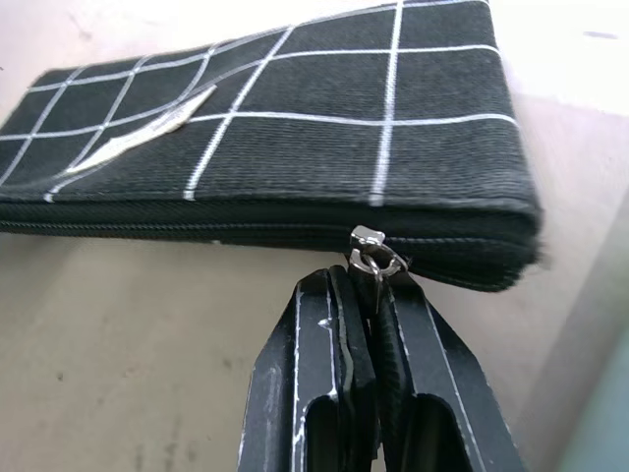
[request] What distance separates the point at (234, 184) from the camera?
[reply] approximately 4.0 in
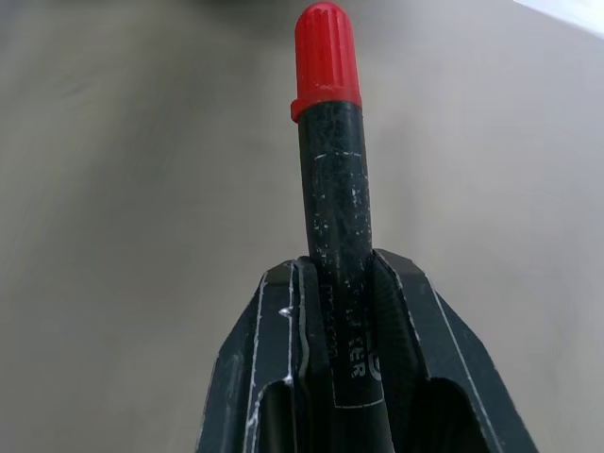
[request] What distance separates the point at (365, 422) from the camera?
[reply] approximately 3.2 in
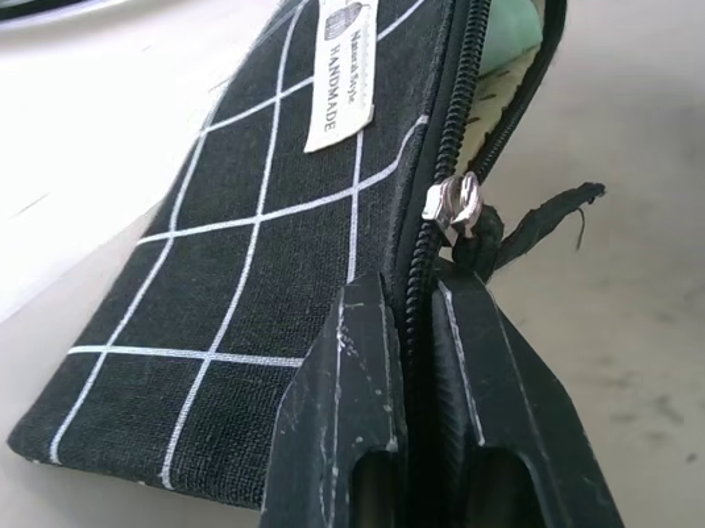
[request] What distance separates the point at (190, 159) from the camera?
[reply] approximately 7.7 in
